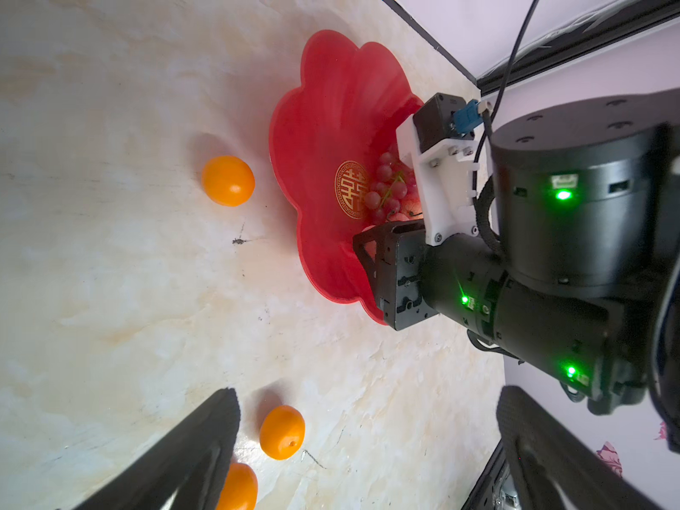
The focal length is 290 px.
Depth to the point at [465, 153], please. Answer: 177 mm
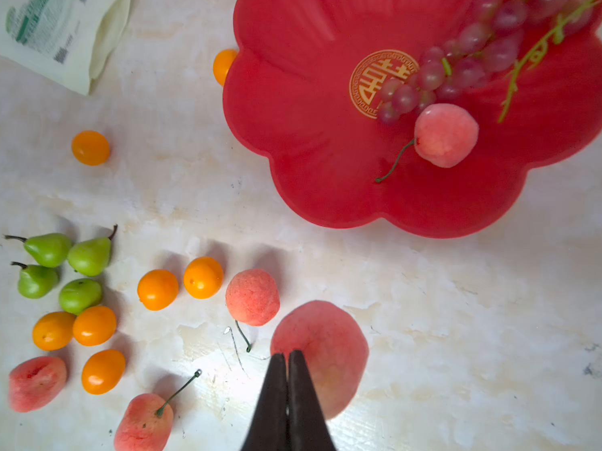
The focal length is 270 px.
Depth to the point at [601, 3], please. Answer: 163 mm
